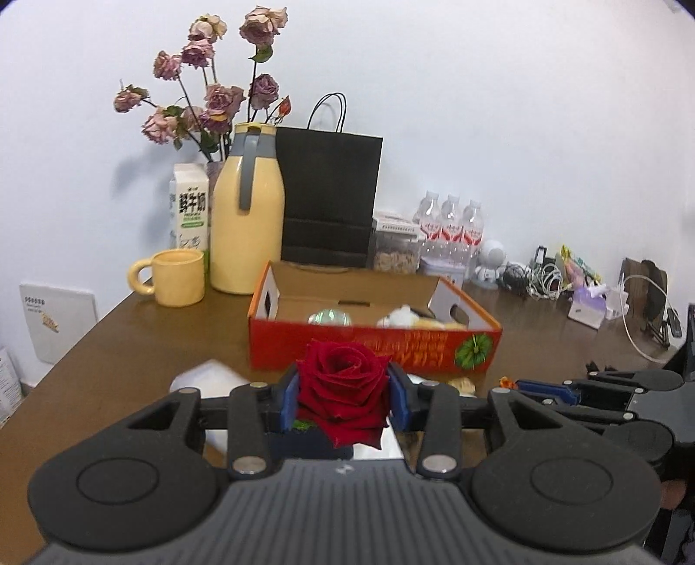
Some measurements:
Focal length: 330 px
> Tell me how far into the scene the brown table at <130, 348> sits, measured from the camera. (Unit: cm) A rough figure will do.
Approximately 36 centimeters.
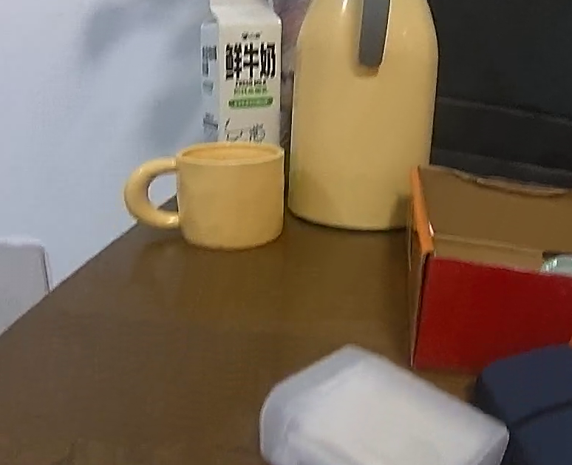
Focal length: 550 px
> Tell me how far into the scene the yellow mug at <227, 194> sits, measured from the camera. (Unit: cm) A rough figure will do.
Approximately 45 centimeters.
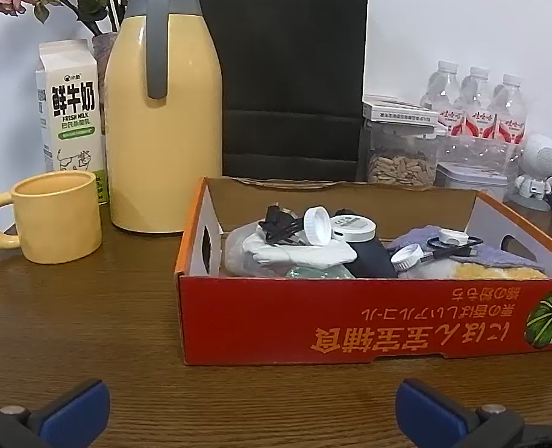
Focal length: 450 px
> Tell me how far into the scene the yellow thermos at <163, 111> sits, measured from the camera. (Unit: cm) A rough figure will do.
Approximately 45 centimeters.
